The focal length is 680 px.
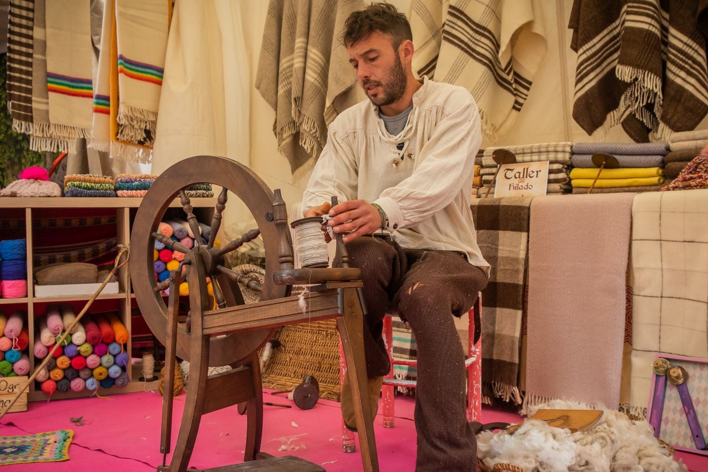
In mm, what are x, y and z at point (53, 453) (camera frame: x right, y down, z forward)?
(-1153, 836, 2588)

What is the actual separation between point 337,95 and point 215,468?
2422mm

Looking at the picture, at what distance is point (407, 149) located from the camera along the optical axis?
8.41ft

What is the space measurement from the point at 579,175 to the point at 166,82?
2.55 metres

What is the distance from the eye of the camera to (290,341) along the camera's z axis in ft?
12.3

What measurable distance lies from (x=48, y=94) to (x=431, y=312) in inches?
117

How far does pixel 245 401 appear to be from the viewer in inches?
100

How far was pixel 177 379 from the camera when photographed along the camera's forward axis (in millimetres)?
3651

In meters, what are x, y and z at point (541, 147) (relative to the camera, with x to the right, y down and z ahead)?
(0.90, -0.43, 3.26)

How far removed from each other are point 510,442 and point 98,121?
314 cm

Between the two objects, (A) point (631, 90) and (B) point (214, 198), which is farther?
(B) point (214, 198)

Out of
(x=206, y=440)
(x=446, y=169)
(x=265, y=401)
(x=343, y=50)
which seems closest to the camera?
(x=446, y=169)

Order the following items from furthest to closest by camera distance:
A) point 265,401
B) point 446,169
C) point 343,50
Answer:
point 343,50 → point 265,401 → point 446,169

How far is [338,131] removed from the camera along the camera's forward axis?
8.99ft

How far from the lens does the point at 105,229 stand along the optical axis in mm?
4015

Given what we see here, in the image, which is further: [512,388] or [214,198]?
[214,198]

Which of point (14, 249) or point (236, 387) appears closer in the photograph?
point (236, 387)

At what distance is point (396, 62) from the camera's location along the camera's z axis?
8.28 feet

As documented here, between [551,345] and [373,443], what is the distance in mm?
1363

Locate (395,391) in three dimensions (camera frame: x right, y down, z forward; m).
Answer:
(0.23, 0.84, 3.65)

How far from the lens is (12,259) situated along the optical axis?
3473mm

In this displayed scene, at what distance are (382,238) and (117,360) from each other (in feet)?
6.10

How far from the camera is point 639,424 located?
2353 mm
